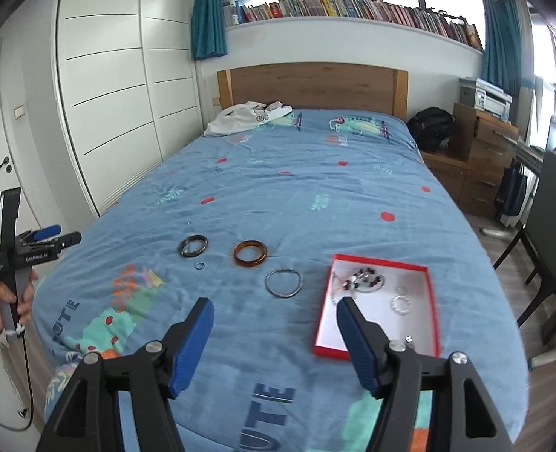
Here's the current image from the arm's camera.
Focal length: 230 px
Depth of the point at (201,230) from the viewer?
Roughly 59.6 cm

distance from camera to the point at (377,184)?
Roughly 75.9 cm

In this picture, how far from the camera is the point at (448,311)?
Roughly 33.6 cm

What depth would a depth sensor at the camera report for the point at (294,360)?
Roughly 31.6 cm

